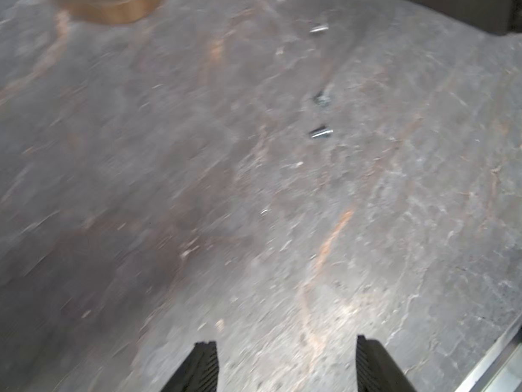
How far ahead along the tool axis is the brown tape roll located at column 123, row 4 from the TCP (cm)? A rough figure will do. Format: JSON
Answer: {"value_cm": 18}
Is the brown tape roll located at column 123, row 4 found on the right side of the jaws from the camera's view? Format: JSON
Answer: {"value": false}
